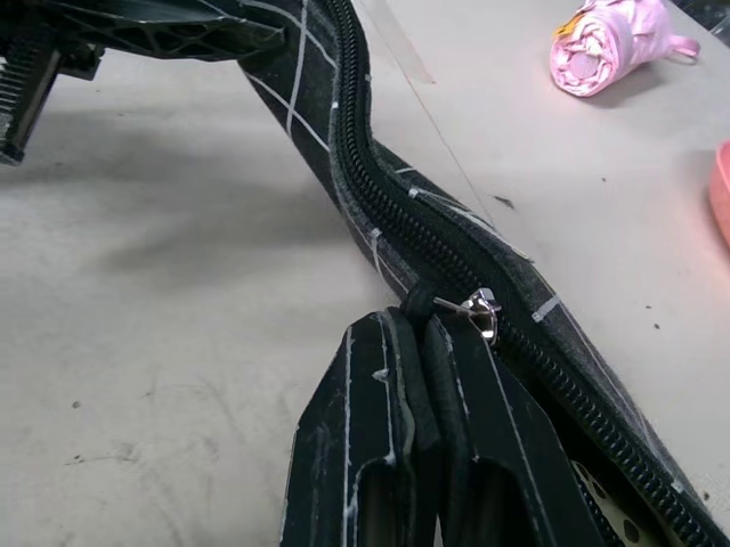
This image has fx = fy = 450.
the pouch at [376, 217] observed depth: 10.0 centimeters
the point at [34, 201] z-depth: 19.6 centimeters
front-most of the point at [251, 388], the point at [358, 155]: the point at [358, 155]
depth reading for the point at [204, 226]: 20.6 centimeters
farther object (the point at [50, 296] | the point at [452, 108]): the point at [452, 108]
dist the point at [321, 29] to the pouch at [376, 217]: 6.0 centimeters
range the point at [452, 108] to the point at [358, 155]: 22.2 centimeters
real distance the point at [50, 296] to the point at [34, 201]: 5.2 centimeters
